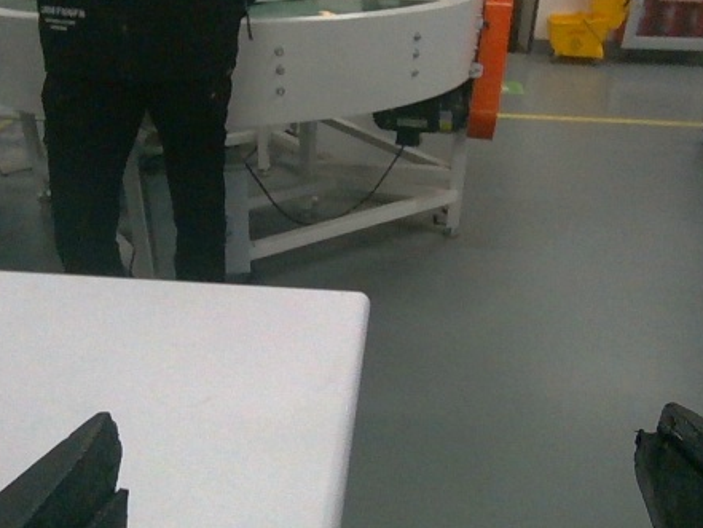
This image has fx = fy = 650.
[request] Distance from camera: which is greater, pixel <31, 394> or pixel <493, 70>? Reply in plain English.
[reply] Pixel <493, 70>, it's more distant.
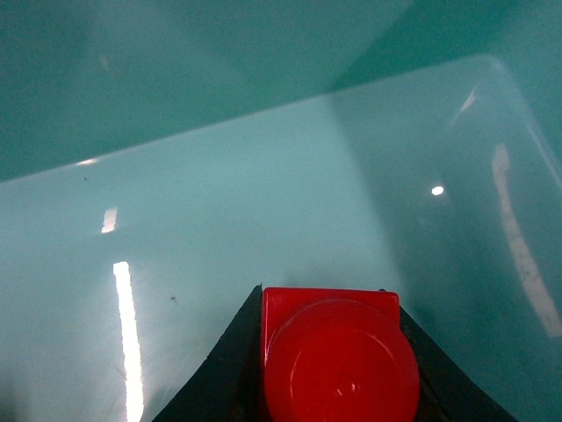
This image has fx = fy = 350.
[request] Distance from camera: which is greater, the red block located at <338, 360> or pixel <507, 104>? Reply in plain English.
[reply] Pixel <507, 104>, it's more distant.
